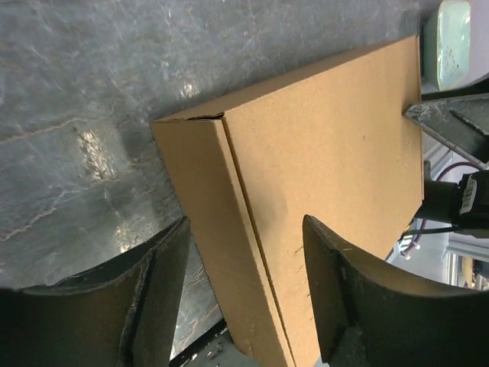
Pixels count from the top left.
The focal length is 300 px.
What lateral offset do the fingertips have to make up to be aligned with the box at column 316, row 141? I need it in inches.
right 1.7 in
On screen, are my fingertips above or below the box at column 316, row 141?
below
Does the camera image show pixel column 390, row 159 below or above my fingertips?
above
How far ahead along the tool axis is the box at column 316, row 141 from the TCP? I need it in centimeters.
5.2 cm
